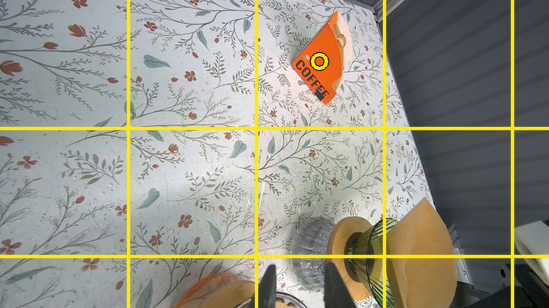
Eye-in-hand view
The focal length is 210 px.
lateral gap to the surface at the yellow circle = Right by 0.04m.
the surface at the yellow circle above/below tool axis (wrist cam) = Up by 0.06m.
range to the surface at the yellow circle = 0.40m.
